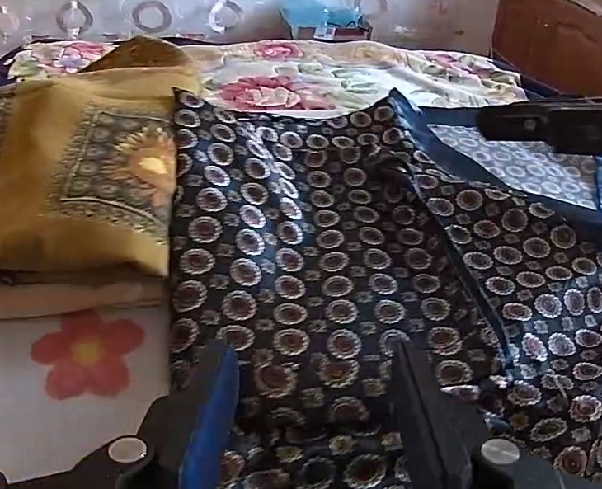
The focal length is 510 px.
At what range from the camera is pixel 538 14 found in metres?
1.704

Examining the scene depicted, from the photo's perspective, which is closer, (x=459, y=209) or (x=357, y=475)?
(x=357, y=475)

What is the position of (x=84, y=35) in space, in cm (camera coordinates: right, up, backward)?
(-84.5, 80.5, -173.0)

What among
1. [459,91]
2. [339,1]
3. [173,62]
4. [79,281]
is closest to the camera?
[79,281]

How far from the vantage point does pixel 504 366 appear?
0.636 ft

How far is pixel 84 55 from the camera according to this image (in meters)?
1.107

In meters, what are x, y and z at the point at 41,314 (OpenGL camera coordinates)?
(-0.115, -0.031, -0.204)

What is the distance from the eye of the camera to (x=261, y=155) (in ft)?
0.933

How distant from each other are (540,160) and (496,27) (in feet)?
6.483

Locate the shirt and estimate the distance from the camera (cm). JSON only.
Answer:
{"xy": [328, 237], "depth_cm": 26.6}

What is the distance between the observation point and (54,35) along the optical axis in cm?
170.0

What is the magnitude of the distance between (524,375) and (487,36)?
2.201 meters

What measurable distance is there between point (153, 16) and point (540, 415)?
1.940 meters

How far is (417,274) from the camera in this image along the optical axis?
0.249 metres

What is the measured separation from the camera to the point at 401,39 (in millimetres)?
1953

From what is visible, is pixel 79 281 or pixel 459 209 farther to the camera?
pixel 459 209

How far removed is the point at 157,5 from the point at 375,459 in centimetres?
192.6

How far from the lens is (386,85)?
111.3 centimetres
